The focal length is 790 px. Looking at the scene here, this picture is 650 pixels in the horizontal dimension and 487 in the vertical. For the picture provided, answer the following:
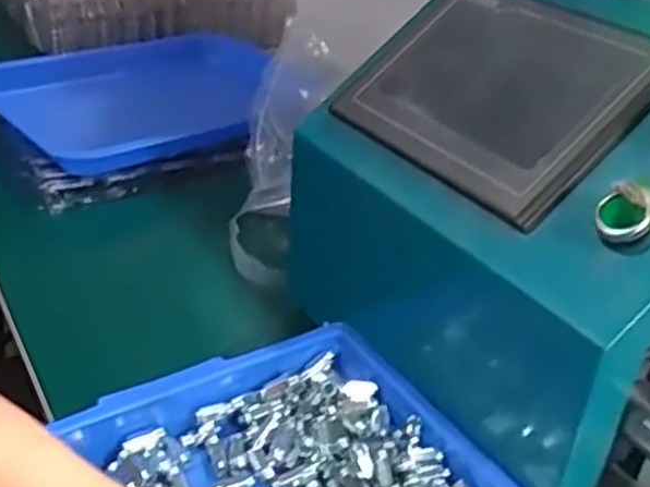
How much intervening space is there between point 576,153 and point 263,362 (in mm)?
251

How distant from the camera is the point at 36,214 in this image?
793 mm

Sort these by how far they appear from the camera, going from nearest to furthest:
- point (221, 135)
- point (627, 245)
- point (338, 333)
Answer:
point (627, 245) → point (338, 333) → point (221, 135)

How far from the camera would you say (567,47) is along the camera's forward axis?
515 mm

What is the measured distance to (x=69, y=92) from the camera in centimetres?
102.7

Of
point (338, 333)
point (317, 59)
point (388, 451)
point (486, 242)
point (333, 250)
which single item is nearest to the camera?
point (486, 242)

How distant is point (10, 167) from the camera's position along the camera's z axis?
0.824 metres

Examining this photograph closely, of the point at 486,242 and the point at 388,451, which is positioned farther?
the point at 388,451

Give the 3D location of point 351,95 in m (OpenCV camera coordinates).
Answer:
(0.019, -0.107, 0.573)

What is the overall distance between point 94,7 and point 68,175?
0.392 metres

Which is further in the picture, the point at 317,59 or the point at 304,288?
the point at 317,59

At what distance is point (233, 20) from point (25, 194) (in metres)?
0.545

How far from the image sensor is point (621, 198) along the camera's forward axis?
0.417 m

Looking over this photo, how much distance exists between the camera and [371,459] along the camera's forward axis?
0.510 m

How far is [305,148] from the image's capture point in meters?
0.620

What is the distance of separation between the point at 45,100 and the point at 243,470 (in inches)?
26.93

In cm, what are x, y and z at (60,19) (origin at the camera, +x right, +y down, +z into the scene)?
(-37.0, -31.4, 110.8)

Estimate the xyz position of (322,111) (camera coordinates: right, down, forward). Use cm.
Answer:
(-0.2, -9.8, 59.0)

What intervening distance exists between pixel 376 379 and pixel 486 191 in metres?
0.162

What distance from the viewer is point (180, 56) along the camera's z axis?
42.30 inches

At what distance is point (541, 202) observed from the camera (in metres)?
0.451

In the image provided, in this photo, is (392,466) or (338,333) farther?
(338,333)

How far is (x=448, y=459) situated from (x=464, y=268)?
183 millimetres
